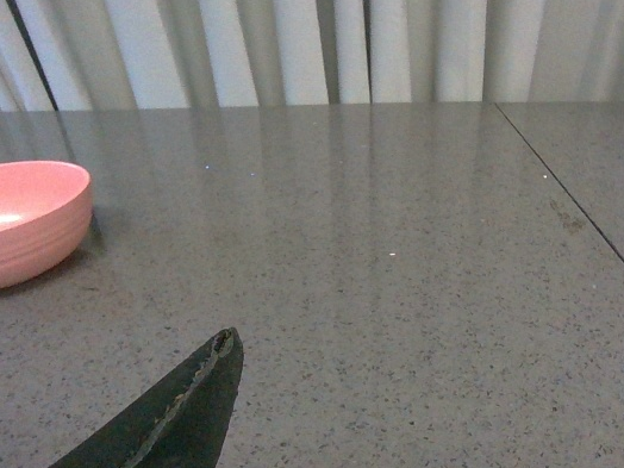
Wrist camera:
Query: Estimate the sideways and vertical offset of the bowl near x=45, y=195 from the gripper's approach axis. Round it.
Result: left 28 centimeters / down 9 centimeters
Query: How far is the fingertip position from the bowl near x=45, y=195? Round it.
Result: about 40 centimeters
